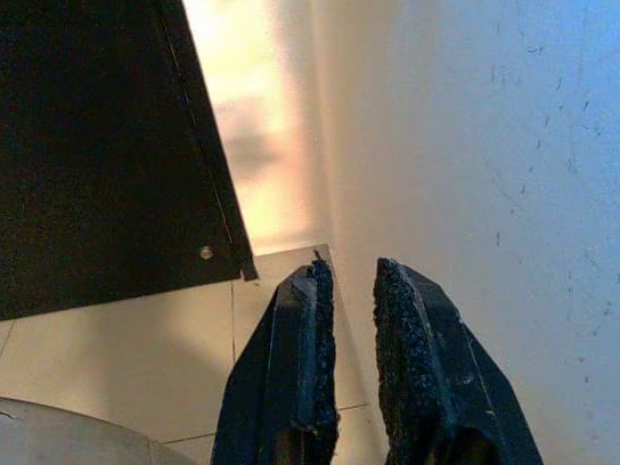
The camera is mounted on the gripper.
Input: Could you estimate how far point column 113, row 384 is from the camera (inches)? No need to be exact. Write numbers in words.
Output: thirty-six inches
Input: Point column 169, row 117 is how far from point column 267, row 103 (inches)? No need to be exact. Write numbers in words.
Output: seven inches
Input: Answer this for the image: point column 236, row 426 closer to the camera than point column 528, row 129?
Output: yes
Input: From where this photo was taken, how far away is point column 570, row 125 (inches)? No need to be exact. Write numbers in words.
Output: six inches
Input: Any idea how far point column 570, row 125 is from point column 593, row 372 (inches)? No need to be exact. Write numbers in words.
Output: three inches
